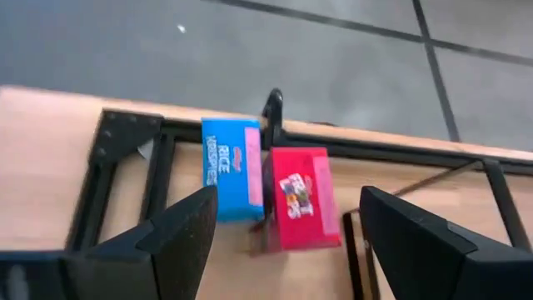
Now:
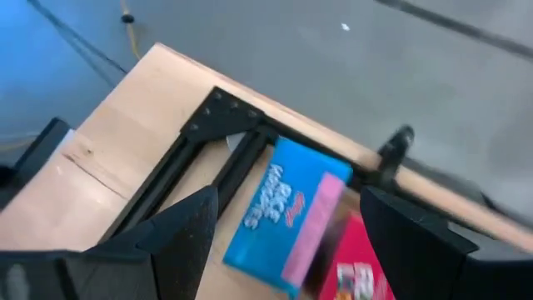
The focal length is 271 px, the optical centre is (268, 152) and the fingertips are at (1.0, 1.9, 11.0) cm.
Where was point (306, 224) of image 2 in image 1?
[249, 164]
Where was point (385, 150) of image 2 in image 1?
[267, 111]
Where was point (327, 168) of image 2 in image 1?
[245, 124]
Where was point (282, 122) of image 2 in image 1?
[183, 118]
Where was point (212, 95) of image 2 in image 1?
[106, 117]
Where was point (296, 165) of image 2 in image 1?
[224, 130]
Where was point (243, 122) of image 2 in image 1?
[148, 130]
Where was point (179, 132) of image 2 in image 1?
[87, 163]
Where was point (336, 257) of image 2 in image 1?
[276, 178]
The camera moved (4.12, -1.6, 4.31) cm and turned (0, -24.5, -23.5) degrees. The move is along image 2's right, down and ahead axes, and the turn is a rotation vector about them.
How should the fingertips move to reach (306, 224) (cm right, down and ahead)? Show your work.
In image 1: (249, 164)
Lens distortion: small
Corrected for the turn = (249, 164) rotated by (0, 24.5, 23.5) degrees = (362, 180)
Parallax in x = 362 - 306 = 56 px
Pixels from centre = 362 - 268 = 94 px
Depth = (focal length · move right - pixels from centre · move ahead) / parallax = (271 · 4.12 - 94 · 4.31) / 56 = (1116.52 - 405.14) / 56 = 711.38 / 56 = 12.7 cm
Right of the camera = (x - centre x) · depth / focal length = (306 - 268) · 12.7 / 271 = 1.8 cm
Down from the camera = (y - centre y) · depth / focal length = (224 - 152) · 12.7 / 271 = 3.4 cm
From the fingertips = (right, down, depth) - fingertips = (1.8, 3.4, 12.7) - (1.0, 1.9, 11.0) = (0.8, 1.5, 1.7) cm
Would the fingertips close on that exact spot? no
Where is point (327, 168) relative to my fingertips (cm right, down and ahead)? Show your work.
In image 1: (245, 124)
Lens distortion: small
Corrected for the turn = (245, 124) rotated by (0, 24.5, 23.5) degrees = (376, 140)
Parallax in x = 376 - 327 = 49 px
Pixels from centre = 376 - 268 = 108 px
Depth = (focal length · move right - pixels from centre · move ahead) / parallax = (271 · 4.12 - 108 · 4.31) / 49 = (1116.52 - 465.48) / 49 = 651.04 / 49 = 13.3 cm
Right of the camera = (x - centre x) · depth / focal length = (327 - 268) · 13.3 / 271 = 2.9 cm
Down from the camera = (y - centre y) · depth / focal length = (168 - 152) · 13.3 / 271 = 0.8 cm
From the fingertips = (right, down, depth) - fingertips = (2.9, 0.8, 13.3) - (1.0, 1.9, 11.0) = (1.9, -1.1, 2.3) cm
Would the fingertips close on that exact spot? no
